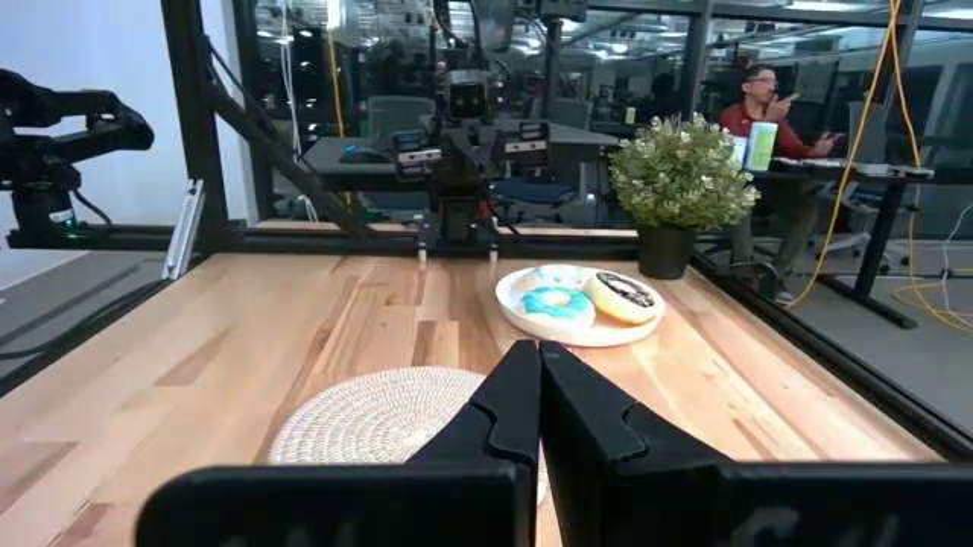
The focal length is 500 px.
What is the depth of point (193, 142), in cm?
67.2
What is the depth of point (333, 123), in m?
3.40
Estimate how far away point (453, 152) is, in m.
0.55
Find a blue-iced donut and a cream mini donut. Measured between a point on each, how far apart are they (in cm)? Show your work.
Blue-iced donut: pixel (558, 306), depth ≈ 52.4 cm
Cream mini donut: pixel (624, 301), depth ≈ 52.7 cm
Gap across the image ≈ 7.0 cm
Depth gap = 52.7 − 52.4 = 0.3 cm
Total distance = √(gap across the image² + depth gap²) = √(7.0² + 0.3²) = 7.0 cm
